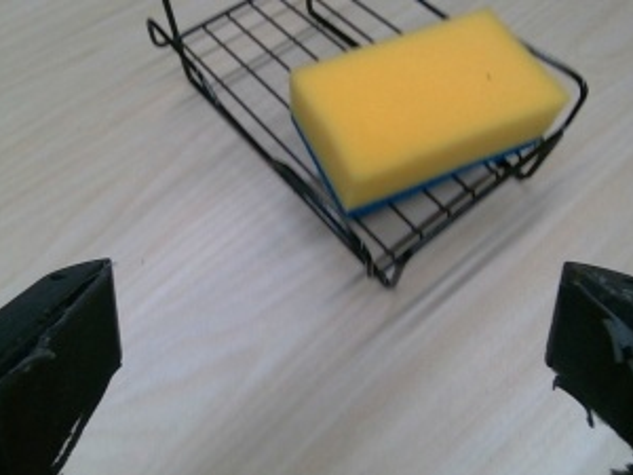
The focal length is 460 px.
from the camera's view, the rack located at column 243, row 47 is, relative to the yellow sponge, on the left.
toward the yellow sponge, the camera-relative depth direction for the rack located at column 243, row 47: closer
